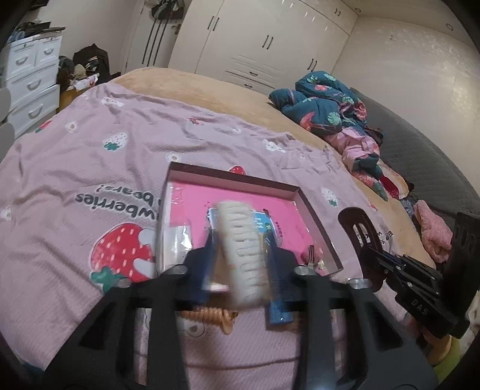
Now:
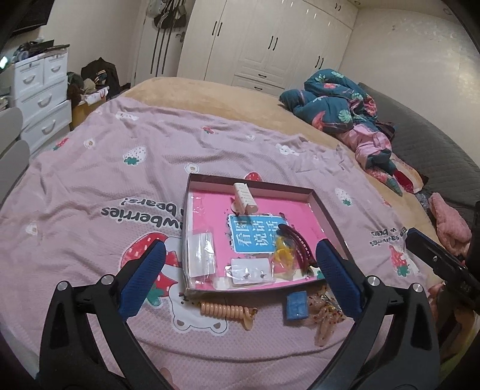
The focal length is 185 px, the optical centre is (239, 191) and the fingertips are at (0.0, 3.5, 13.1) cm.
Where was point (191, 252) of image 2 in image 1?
[167, 246]
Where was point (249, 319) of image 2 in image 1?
[228, 322]
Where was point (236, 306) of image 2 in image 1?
[215, 308]
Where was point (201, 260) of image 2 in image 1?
[176, 256]
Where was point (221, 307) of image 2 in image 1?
[198, 308]
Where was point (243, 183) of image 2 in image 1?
[226, 176]
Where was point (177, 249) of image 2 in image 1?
[151, 242]
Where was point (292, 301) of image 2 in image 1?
[276, 304]
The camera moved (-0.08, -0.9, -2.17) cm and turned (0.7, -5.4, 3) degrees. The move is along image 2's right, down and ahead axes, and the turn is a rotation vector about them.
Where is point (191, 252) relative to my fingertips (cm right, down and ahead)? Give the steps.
Same point in image 1: (167, 246)
Lens distortion: small
With the camera's turn undone = (167, 246) rotated by (-0.7, 5.4, -3) degrees = (189, 250)
Parallax in x = 189 - 191 = -2 px, too small to triangulate
Depth by eye ≈ 25.3 cm
Right of the camera ≈ -7.0 cm
Down from the camera ≈ 8.9 cm
Offset = (right, down, depth) - fingertips = (-7.0, 8.9, 25.3) - (0.0, 3.5, 13.1) = (-7.0, 5.4, 12.2) cm
Is that point where the fingertips would close? no
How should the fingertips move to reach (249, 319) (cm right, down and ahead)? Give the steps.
Same point in image 1: (228, 322)
Lens distortion: too large to triangulate
Depth by eye ≈ 20.0 cm
Right of the camera ≈ 1.3 cm
Down from the camera ≈ 16.7 cm
Offset = (right, down, depth) - fingertips = (1.3, 16.7, 20.0) - (0.0, 3.5, 13.1) = (1.3, 13.2, 6.9) cm
Is that point where the fingertips would close? no
